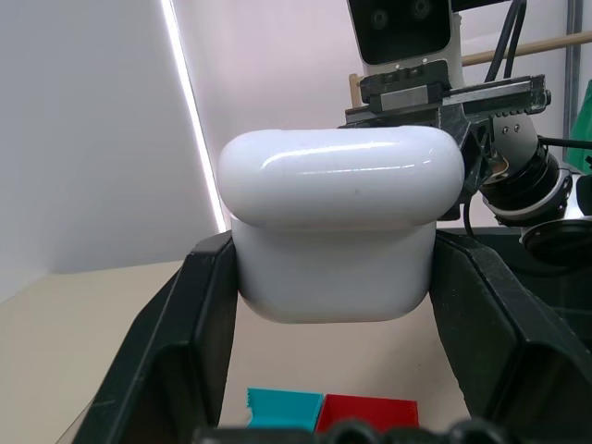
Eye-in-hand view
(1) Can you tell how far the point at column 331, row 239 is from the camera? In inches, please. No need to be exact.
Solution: 3 in
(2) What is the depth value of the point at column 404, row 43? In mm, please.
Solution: 159 mm
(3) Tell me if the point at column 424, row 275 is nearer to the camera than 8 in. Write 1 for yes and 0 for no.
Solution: 1
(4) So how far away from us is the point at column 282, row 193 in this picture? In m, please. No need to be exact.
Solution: 0.07 m
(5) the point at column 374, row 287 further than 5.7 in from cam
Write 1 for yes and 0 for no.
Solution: 0
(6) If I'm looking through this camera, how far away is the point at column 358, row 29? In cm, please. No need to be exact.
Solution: 16 cm
